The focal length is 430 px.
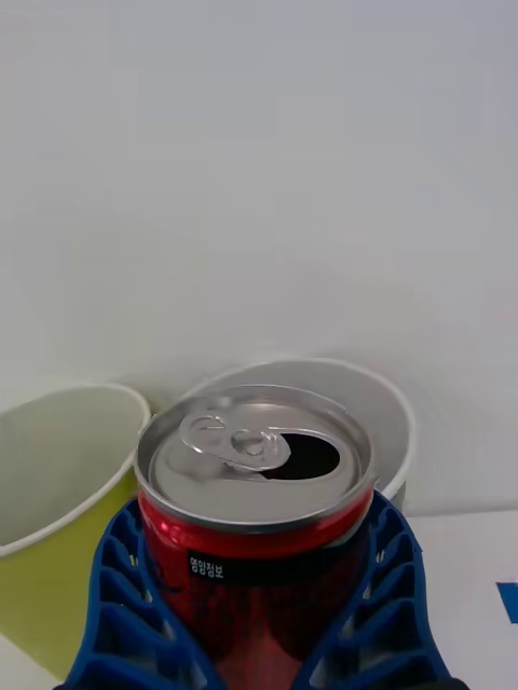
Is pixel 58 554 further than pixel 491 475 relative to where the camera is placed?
No

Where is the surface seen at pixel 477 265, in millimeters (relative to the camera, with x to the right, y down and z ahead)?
(185, -68, 349)

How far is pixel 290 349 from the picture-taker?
40.4cm

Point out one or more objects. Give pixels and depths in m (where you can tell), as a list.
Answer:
- can (256, 518)
- gray bin (392, 422): 0.328 m
- light green bin (54, 508): 0.446 m

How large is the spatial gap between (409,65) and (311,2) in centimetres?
7.9

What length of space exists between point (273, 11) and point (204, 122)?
0.085m

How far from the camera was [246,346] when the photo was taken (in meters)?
0.406

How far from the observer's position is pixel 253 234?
1.165 ft

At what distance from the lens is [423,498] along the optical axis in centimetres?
49.3

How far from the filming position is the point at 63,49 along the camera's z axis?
0.305 meters

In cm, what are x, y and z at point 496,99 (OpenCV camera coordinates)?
(17.1, -17.5, 29.5)

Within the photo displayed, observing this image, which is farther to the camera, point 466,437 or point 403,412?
point 466,437

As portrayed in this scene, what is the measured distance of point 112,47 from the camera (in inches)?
11.93

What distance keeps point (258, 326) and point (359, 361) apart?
0.102 metres

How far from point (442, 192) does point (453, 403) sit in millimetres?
206

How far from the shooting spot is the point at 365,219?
0.342m

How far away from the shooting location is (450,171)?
1.049ft
